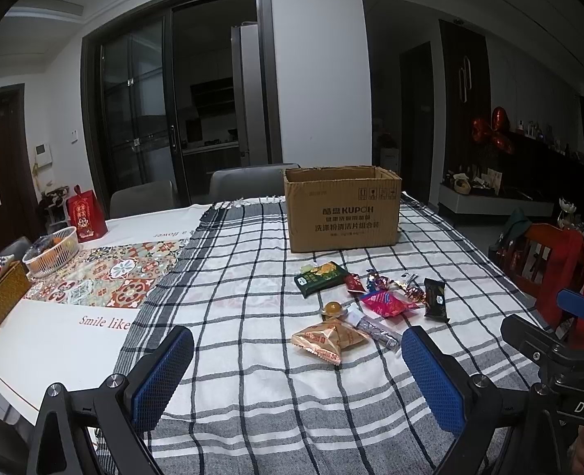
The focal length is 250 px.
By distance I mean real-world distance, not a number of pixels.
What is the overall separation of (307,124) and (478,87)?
2.181 metres

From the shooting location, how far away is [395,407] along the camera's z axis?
0.696 ft

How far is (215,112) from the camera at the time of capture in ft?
11.427

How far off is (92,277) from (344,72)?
1.668 m

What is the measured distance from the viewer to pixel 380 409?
21.3 centimetres

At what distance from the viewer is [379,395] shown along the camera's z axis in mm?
230

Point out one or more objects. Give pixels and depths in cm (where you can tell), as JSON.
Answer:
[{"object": "cardboard box", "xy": [341, 212], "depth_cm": 49.1}, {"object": "red gift bag", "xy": [86, 217], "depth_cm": 72.0}, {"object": "checked cloth", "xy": [259, 386], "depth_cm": 25.6}, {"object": "white basket", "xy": [53, 249]}]

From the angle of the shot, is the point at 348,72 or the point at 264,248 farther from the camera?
the point at 348,72

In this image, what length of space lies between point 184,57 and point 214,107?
1.017m

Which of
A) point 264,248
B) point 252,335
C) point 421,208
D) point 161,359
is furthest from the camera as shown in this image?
point 421,208

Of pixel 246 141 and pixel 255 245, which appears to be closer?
pixel 255 245

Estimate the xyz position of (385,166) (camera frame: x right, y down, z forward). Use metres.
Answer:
(1.400, -1.097, 3.542)

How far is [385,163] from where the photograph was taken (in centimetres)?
352.5

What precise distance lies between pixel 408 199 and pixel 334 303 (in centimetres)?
63.4

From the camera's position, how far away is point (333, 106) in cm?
145.4

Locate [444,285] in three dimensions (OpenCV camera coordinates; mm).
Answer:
(267, 80, 377)

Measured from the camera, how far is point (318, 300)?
39.3 cm

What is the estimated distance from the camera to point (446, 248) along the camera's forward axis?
506mm
